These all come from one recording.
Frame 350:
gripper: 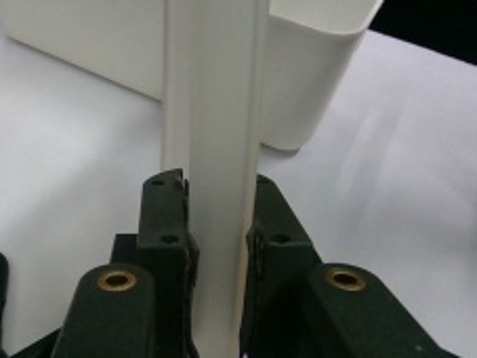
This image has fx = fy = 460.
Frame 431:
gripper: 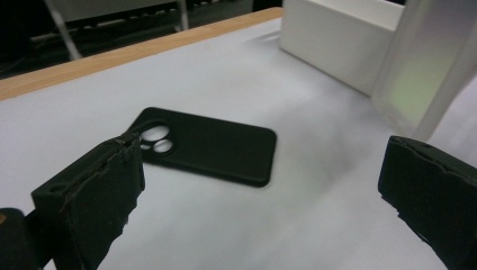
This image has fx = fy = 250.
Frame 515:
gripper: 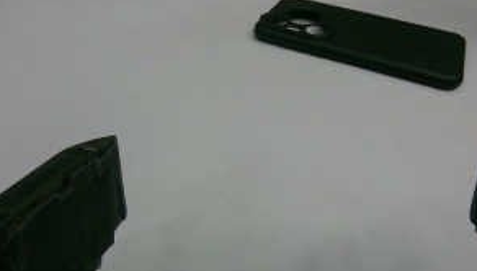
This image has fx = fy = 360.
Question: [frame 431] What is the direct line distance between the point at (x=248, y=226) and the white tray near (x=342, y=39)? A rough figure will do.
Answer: 278 millimetres

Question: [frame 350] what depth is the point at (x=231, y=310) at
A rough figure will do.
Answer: 81 millimetres

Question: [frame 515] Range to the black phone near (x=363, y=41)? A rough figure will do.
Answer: 273 millimetres

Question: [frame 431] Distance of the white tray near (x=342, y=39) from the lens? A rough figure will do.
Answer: 333 millimetres

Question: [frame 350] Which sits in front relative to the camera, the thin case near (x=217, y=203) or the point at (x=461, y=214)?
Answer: The thin case near (x=217, y=203)

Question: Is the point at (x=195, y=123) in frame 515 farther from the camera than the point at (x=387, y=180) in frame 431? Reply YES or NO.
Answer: YES

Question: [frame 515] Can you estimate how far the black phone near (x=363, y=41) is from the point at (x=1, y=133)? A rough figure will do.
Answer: 255 millimetres

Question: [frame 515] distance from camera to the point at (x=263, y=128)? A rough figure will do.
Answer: 219 millimetres

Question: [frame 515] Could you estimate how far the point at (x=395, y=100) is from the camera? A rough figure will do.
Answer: 237 millimetres

